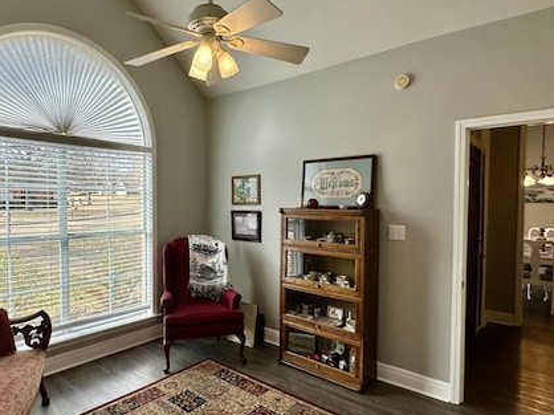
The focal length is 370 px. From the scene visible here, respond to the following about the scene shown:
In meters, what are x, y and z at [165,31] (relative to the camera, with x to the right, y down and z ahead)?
(-1.21, -1.85, 3.95)

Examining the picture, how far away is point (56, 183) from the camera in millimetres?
3158

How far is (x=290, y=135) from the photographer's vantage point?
12.6 feet

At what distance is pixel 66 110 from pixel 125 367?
8.00 feet

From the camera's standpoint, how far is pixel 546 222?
319 inches

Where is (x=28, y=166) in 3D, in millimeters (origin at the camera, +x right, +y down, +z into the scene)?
(-2167, -360, 2964)

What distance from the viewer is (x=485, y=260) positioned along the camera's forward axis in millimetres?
5170

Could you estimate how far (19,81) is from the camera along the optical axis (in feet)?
9.56

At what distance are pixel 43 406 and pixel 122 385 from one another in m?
0.61

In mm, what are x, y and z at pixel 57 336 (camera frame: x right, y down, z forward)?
(-2060, 1204, 3098)

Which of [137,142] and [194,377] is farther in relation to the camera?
[137,142]

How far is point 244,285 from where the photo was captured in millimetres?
4196

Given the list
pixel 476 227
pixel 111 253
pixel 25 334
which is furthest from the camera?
pixel 476 227

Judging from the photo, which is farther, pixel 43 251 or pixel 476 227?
pixel 476 227

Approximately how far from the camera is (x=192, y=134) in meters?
4.41

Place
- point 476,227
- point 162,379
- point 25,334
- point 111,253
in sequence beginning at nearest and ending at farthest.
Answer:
1. point 25,334
2. point 162,379
3. point 111,253
4. point 476,227

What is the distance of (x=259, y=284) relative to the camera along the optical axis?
4.07 metres

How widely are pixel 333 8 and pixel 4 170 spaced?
296 centimetres

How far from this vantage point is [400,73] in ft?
10.7

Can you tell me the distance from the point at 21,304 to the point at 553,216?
9041mm

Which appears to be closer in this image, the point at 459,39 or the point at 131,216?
the point at 459,39

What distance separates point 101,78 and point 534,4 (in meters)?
3.41

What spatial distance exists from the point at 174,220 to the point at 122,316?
1.21 metres
